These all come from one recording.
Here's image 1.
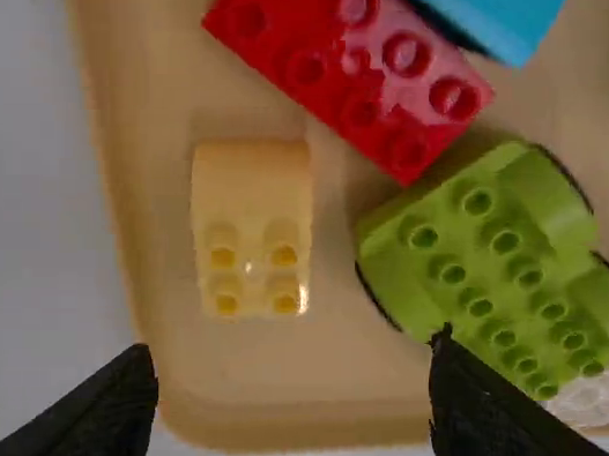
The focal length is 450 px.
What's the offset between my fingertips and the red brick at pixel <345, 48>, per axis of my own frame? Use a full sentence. Measured from the fingertips in the gripper frame, the red brick at pixel <345, 48> lies 1.2 centimetres to the right, 5.9 centimetres up and 3.7 centimetres forward.
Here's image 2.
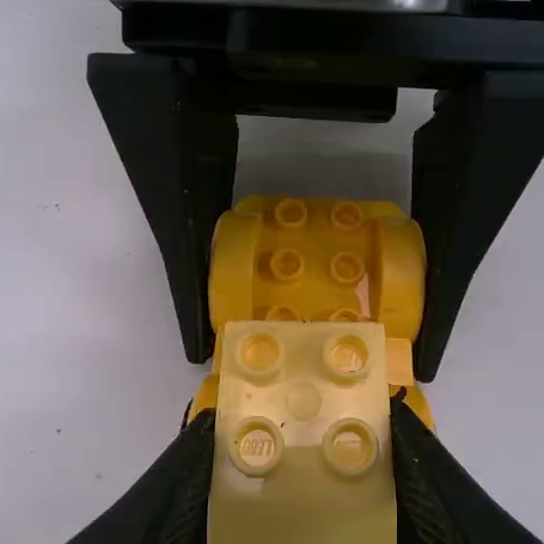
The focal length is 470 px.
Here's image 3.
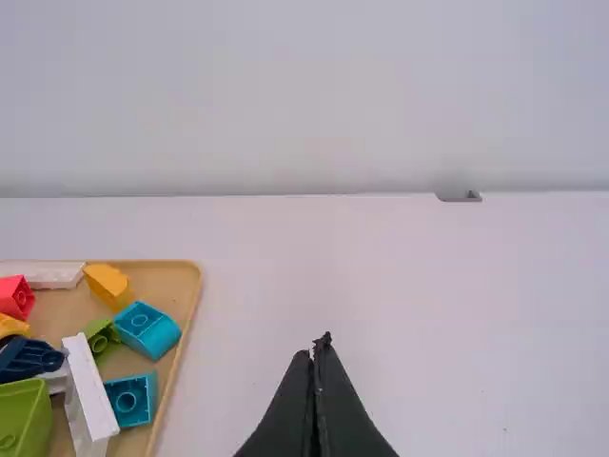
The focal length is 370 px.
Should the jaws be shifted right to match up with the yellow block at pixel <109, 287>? No.
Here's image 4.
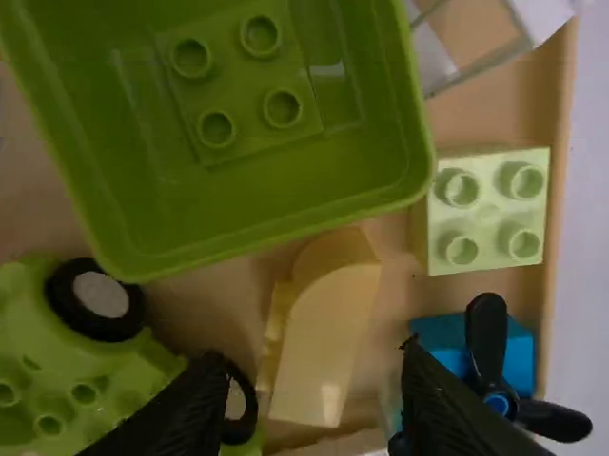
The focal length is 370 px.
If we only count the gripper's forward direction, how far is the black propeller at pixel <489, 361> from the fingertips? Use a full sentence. Measured along the approach axis, the fingertips are short of the black propeller at pixel <489, 361> by 0.6 centimetres.
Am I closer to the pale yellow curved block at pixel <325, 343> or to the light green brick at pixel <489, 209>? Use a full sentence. Of the pale yellow curved block at pixel <325, 343> and the light green brick at pixel <489, 209>, the one closer to the gripper's fingertips is the pale yellow curved block.
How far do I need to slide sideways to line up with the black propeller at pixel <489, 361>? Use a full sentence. The horizontal offset in the image from the tool tip to the black propeller at pixel <489, 361> is 4.9 centimetres to the right.
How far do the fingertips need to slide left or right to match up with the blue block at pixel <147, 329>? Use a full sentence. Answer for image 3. Measured left/right from the fingertips, the blue block at pixel <147, 329> sits 13.8 centimetres to the left.
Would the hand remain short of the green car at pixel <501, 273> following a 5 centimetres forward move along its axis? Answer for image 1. No.
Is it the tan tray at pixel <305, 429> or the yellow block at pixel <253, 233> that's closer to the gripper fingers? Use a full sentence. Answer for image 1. Of the yellow block at pixel <253, 233> and the tan tray at pixel <305, 429>, the fingertips are closer to the yellow block.
